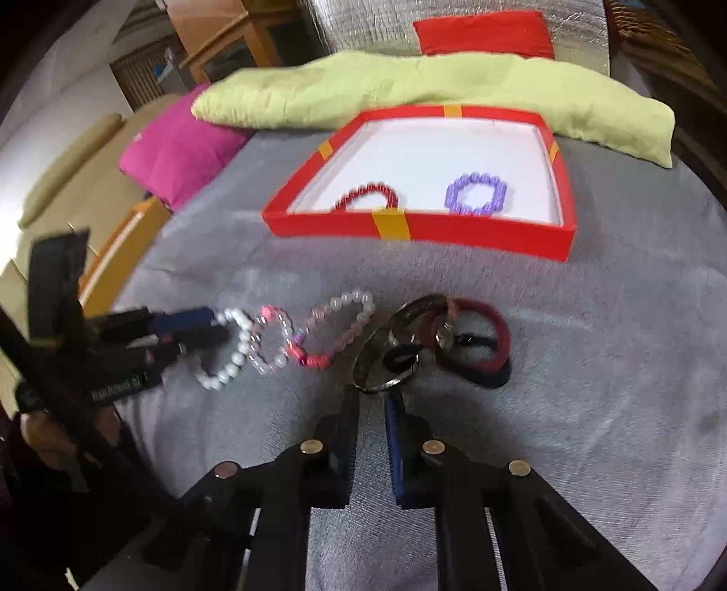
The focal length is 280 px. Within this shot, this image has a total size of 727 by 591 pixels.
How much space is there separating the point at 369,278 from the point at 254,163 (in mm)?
398

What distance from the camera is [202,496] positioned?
0.055 meters

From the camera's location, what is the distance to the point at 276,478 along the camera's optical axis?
0.064m

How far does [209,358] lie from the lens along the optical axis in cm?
20.0

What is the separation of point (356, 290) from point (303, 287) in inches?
1.77

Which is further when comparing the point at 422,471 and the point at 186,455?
the point at 186,455

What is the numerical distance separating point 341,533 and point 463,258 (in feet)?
0.609

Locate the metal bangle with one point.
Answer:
(390, 358)

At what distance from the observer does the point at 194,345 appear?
0.170 metres

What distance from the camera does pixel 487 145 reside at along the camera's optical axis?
253 mm

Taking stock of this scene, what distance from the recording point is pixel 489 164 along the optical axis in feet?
0.754

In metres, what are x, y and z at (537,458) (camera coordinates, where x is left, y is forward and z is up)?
(-0.083, 0.106, -0.068)

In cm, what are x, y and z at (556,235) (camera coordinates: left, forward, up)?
(-12.0, 14.2, 5.4)

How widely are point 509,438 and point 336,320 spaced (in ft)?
0.411

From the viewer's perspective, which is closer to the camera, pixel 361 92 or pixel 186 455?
pixel 186 455

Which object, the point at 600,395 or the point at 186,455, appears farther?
the point at 186,455

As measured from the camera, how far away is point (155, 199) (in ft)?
1.374

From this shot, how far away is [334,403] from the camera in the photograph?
0.153 metres
